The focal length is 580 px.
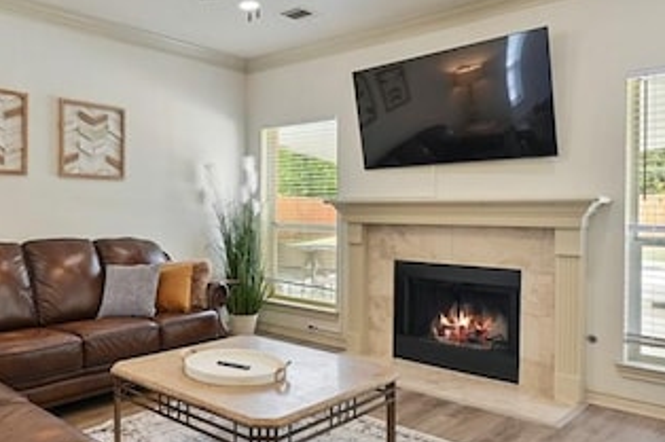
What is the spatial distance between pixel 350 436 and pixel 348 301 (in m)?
1.89

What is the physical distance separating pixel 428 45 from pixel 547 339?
86.8 inches

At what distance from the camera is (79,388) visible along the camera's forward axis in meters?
3.08

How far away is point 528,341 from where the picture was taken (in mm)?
4207

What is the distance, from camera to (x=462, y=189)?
4518 mm

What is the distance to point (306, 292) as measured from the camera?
540 cm

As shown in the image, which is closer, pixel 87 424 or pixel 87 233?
pixel 87 424

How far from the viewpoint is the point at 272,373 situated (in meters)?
2.42

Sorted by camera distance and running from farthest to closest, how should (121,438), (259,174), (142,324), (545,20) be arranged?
(259,174), (545,20), (142,324), (121,438)

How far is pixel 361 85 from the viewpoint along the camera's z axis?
15.7 ft

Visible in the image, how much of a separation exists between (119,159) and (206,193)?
983mm

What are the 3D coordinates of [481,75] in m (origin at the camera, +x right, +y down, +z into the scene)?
(0.94, -0.98, 4.26)

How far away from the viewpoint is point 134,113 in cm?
457

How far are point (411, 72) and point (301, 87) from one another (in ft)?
3.76

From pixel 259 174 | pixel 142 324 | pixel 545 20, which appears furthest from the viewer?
pixel 259 174

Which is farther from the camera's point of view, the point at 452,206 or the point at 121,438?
the point at 452,206

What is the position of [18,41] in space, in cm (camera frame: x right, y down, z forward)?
(-222, -128, 373)

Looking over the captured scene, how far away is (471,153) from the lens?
173 inches

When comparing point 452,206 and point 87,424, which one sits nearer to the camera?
point 87,424

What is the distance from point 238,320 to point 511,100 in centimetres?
271

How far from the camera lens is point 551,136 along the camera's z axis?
4.12 metres

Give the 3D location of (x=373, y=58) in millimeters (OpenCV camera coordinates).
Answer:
(276, -1304, 4854)

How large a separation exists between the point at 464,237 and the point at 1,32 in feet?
11.8
